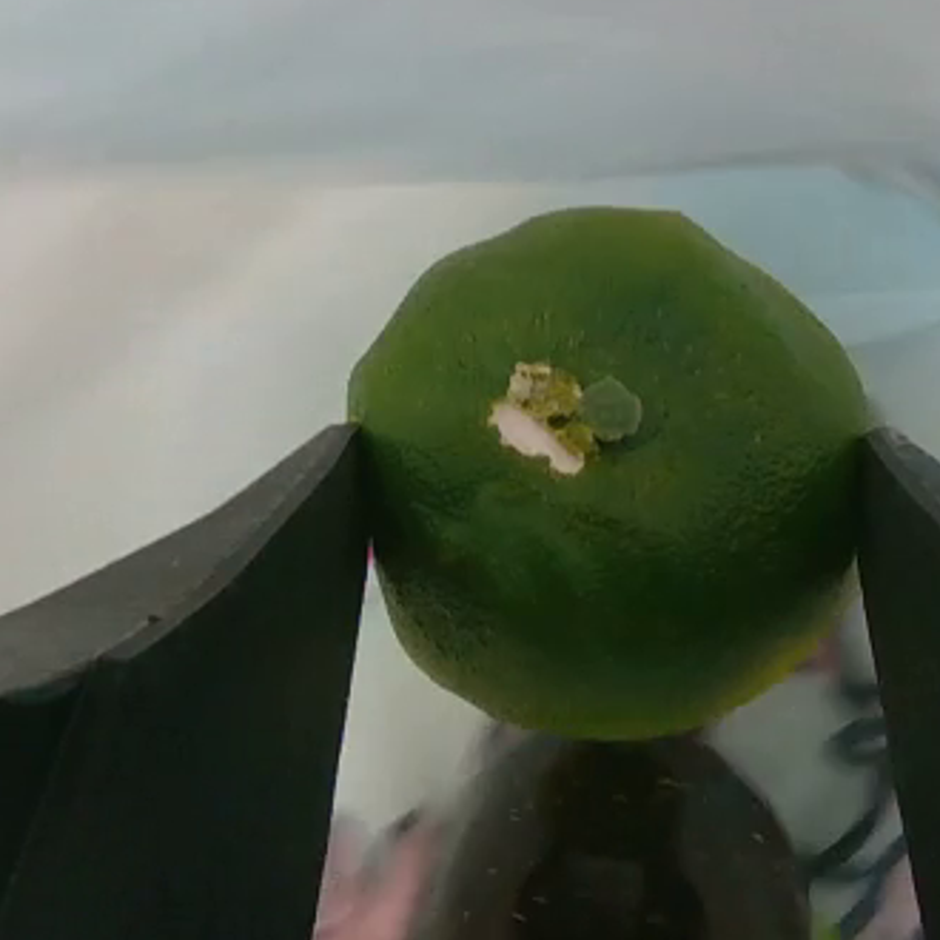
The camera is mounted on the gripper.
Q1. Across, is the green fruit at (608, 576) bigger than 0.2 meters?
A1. no

